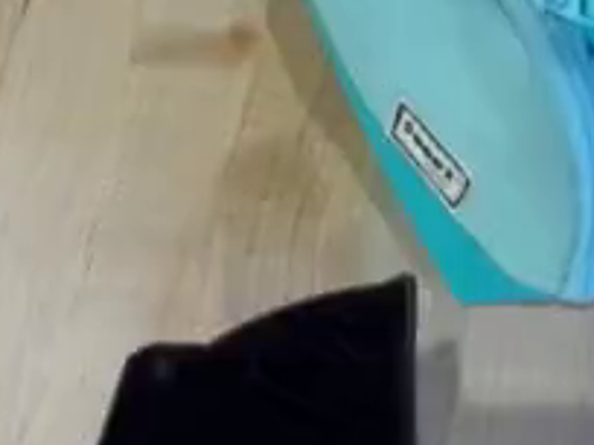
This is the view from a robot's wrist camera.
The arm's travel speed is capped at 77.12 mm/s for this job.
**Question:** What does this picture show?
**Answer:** It shows a blurry close view of a light wood-look surface with a turquoise item bearing a small label at the upper right and a dark shape at the bottom.

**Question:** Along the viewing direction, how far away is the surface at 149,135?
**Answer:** 38.1 cm

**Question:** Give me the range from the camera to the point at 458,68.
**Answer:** 29.4 cm

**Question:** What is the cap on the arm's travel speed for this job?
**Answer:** The arm's travel speed is capped at 77.12 mm/s.

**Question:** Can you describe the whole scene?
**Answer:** A turquoise item with a small, dark-bordered rectangular label comes in from the upper right, with some brighter blue along its right side. A black shape, probably part of the gripper, rises from the bottom edge. Both are seen against a pale brown, grained surface with soft shadows, and the image is blurry.

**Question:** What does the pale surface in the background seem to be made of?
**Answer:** It seems to be made of wood, or something with a wood-grain look.

